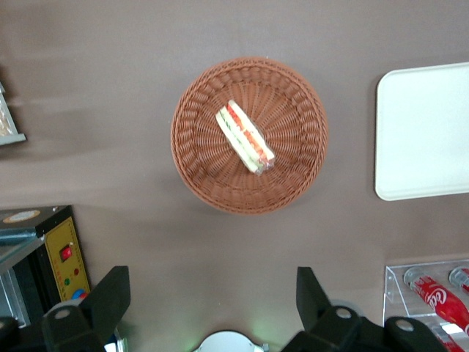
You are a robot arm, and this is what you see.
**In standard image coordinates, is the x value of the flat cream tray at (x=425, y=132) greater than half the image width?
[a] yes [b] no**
a

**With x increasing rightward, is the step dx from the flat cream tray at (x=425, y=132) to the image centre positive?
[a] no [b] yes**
a

